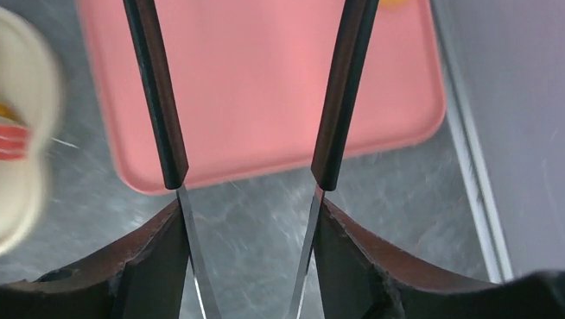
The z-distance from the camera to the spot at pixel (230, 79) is 13.6 in.
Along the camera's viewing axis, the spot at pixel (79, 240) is 13.9 in out.
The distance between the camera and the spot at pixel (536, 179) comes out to 13.2 in.
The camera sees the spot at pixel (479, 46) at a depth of 13.8 in.
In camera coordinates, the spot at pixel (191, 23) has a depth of 13.4 in.
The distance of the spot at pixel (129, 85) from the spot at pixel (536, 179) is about 14.6 in.
